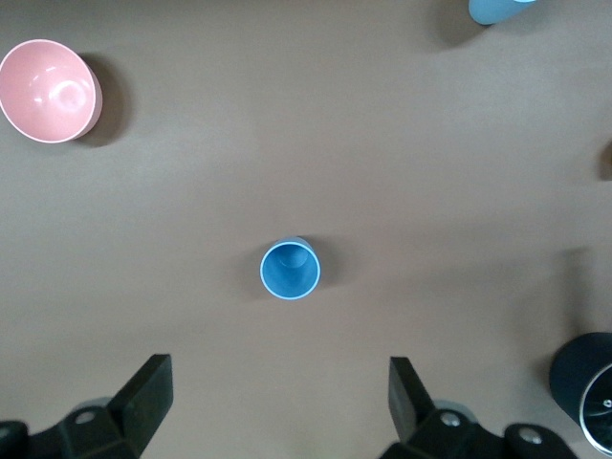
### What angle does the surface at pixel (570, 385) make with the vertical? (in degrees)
8 deg.

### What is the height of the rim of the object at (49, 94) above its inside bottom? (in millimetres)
43 mm.

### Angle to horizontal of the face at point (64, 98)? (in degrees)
12 deg.

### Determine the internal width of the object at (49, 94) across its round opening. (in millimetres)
124 mm.

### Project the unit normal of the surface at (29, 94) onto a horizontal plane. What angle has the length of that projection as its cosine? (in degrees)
42 deg.

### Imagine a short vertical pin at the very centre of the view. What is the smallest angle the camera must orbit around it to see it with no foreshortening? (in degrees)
80 deg.

